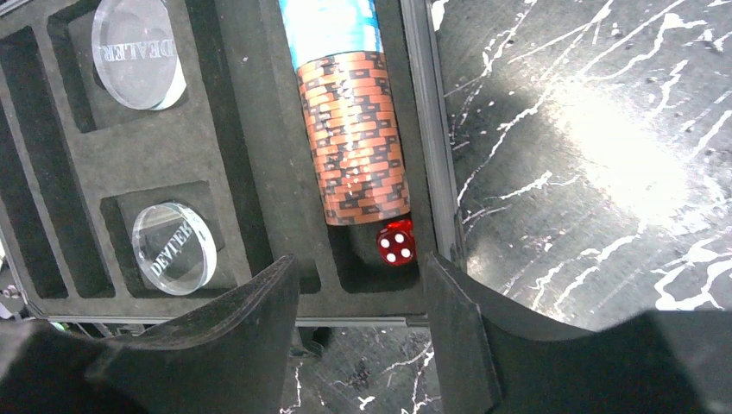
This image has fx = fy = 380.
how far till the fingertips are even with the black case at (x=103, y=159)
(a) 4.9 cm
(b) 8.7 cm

b

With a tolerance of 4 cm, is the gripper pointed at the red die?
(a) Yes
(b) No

a

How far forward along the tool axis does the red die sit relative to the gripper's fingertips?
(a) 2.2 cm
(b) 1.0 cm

a

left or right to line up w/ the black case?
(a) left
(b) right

a

